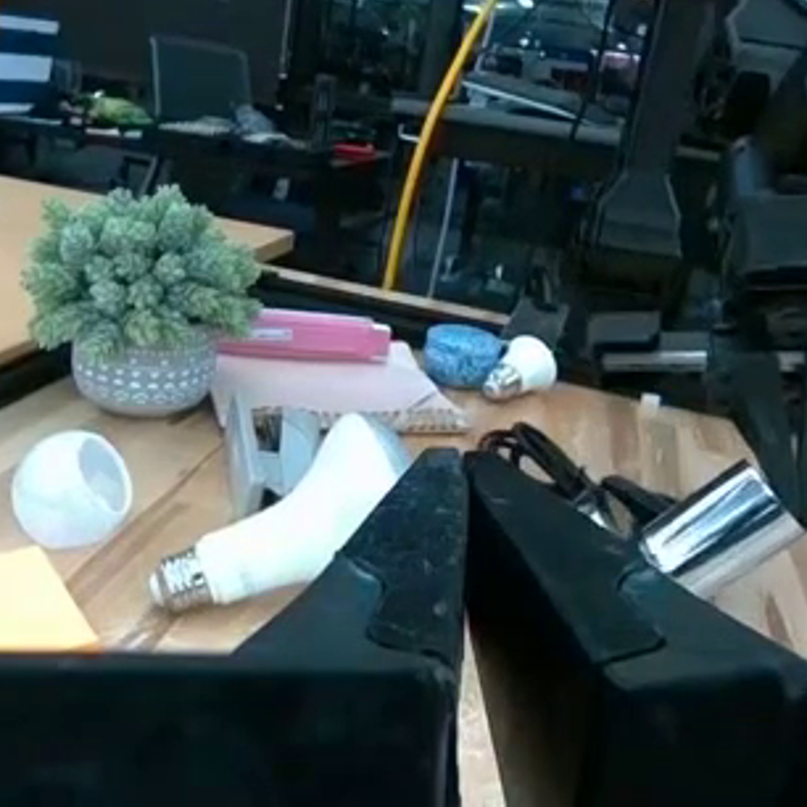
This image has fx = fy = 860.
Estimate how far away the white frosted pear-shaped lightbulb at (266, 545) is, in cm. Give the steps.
Real size ≈ 12.4 cm
Opposite edges: (189, 608), (397, 441)
Apparent size = √((397 − 189)² + (608 − 441)²) = 267 px
Depth = focal length × real size / apparent size = 860 × 12.4 / 267 = 39.9 cm
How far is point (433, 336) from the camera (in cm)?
69.9
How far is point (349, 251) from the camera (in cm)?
238.9
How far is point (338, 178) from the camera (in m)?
2.28
